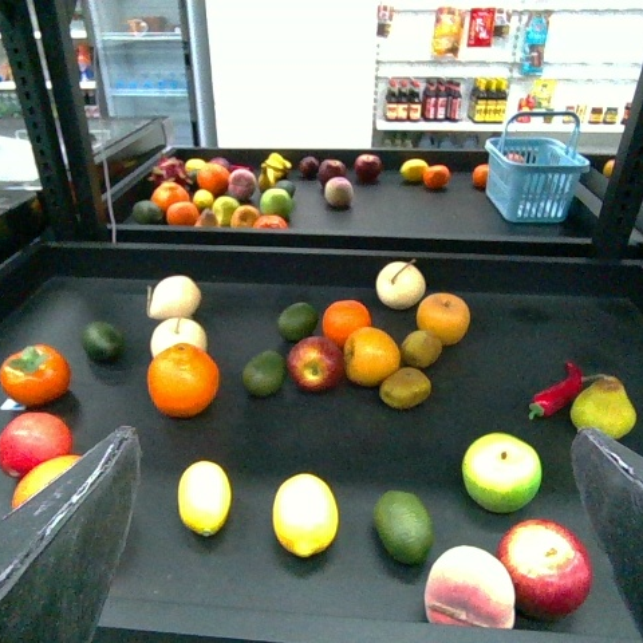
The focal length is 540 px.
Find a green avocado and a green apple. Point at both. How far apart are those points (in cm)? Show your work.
Green avocado: pixel (402, 527), depth ≈ 52.7 cm
Green apple: pixel (503, 472), depth ≈ 56.9 cm
Offset in the image plane ≈ 12.3 cm
Depth offset = 56.9 − 52.7 = 4.2 cm
Total distance = √(offset in the image plane² + depth offset²) = √(12.3² + 4.2²) = 13.0 cm
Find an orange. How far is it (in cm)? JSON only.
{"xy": [184, 379], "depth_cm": 68.9}
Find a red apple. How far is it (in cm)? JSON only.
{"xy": [549, 567], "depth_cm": 46.6}
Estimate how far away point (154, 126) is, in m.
1.85
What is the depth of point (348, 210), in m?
1.50
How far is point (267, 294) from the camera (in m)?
1.04
